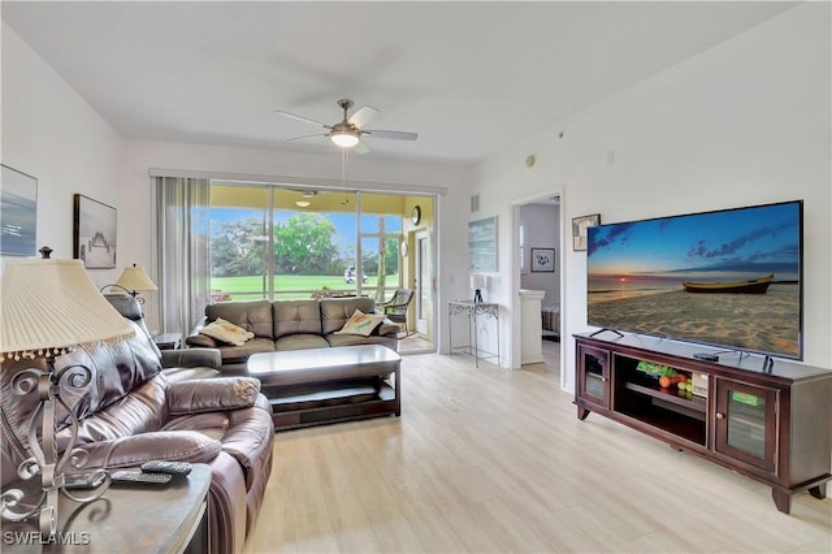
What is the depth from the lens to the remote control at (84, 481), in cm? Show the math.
Opposite edges: (63, 481), (105, 480)
Physical size across the line of sight ≈ 12.0 cm
Apparent size = √((105 - 63)² + (481 - 480)²) = 42 px
Focal length ≈ 410 px
Distance = focal length × physical size / apparent size = 410 × 12.0 / 42 = 117.1 cm
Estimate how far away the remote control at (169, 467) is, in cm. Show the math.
Opposite edges: (140, 466), (192, 469)
Physical size across the line of sight ≈ 16.2 cm
Apparent size = √((192 - 140)² + (469 - 466)²) = 52 px
Distance = focal length × physical size / apparent size = 410 × 16.2 / 52 = 127.7 cm
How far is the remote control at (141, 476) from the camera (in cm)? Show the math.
Opposite edges: (109, 475), (172, 477)
Physical size across the line of sight ≈ 18.7 cm
Apparent size = √((172 - 109)² + (477 - 475)²) = 63 px
Distance = focal length × physical size / apparent size = 410 × 18.7 / 63 = 121.7 cm
